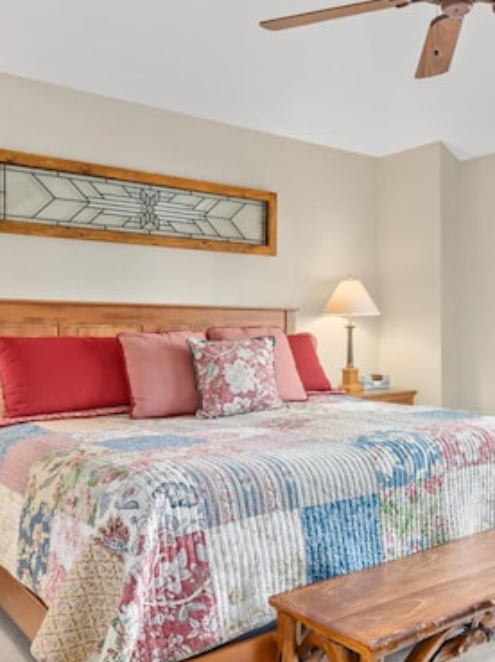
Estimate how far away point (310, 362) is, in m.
3.795
